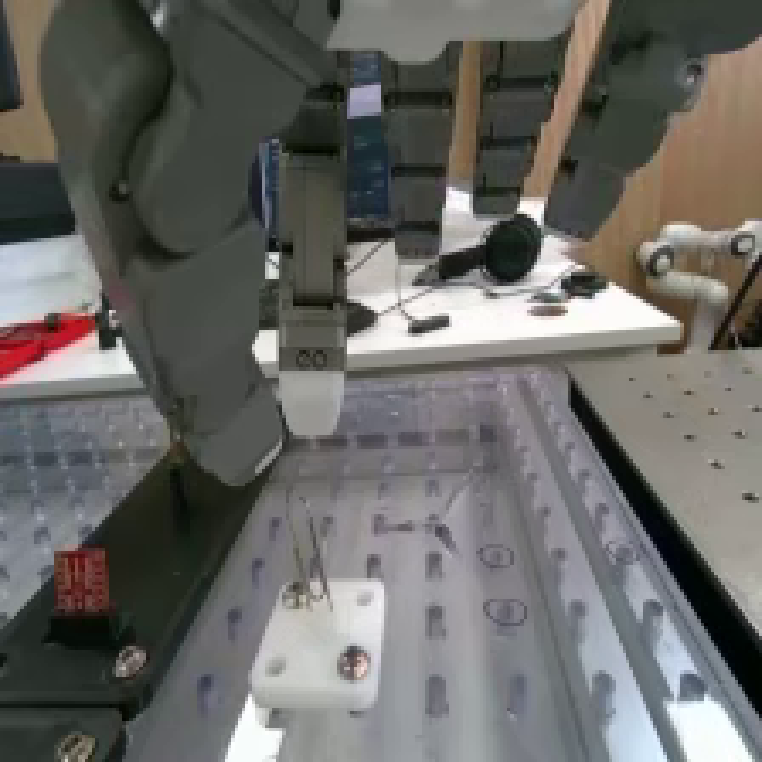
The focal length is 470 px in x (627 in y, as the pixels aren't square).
Prompt: Suppose a sheet of paper hides the photo's right half. Would most of the red block located at (83,580) be hidden?
Response: No.

Prompt: Coming at the red block located at (83,580) from the side opposite the small white block located at (318,654): is that the left or right in the camera image?
Response: Left.

